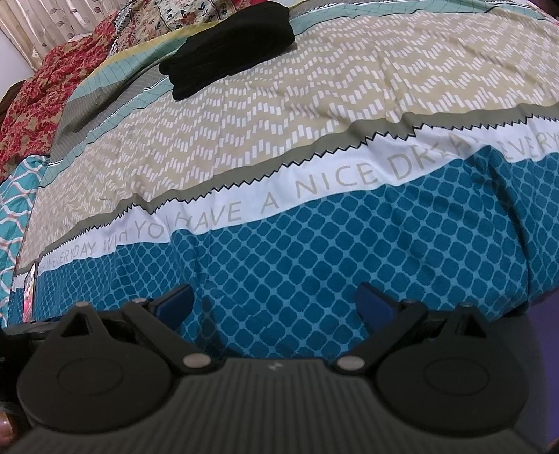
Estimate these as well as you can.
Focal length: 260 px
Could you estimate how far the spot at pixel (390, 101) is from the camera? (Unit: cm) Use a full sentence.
The range from the camera to the spot at pixel (390, 101) is 18.7cm.

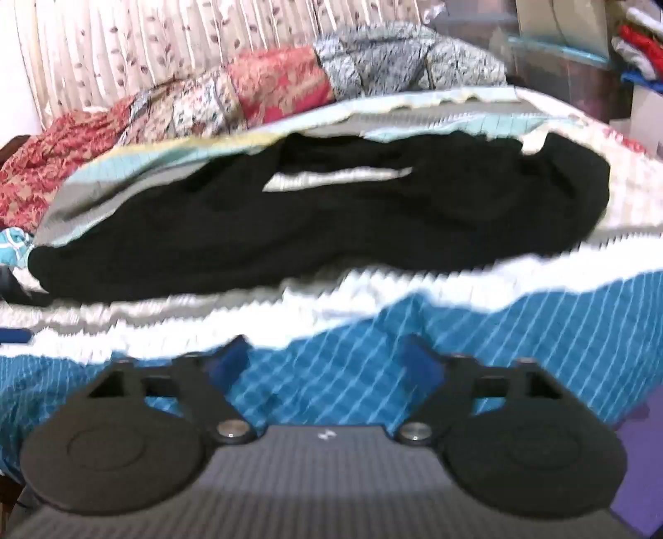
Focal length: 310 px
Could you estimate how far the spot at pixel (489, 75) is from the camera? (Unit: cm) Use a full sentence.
The range from the camera to the spot at pixel (489, 75) is 57.4cm.

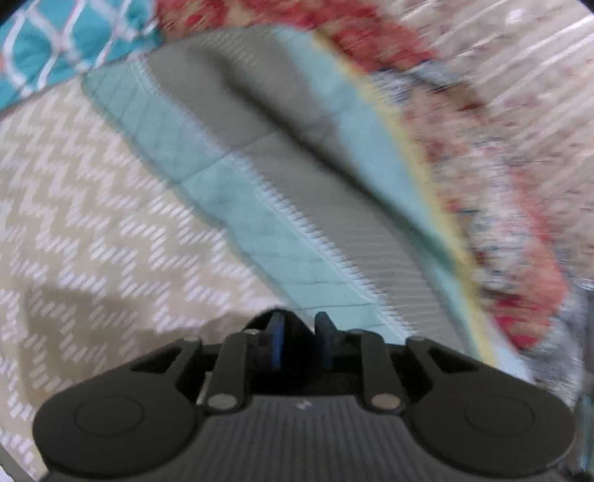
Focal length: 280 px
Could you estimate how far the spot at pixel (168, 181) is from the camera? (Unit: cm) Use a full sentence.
The range from the camera to the spot at pixel (168, 181) is 22.5cm.

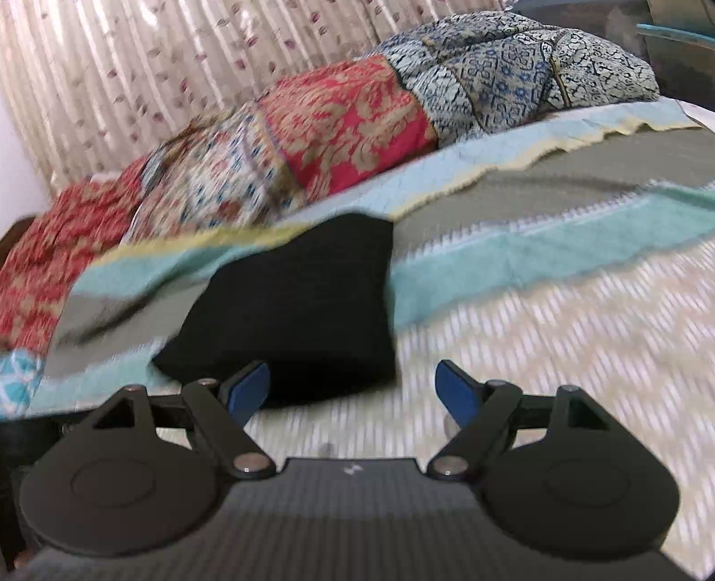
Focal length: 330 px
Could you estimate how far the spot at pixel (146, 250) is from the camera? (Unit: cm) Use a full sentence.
The range from the camera to the spot at pixel (146, 250) is 56.5cm.

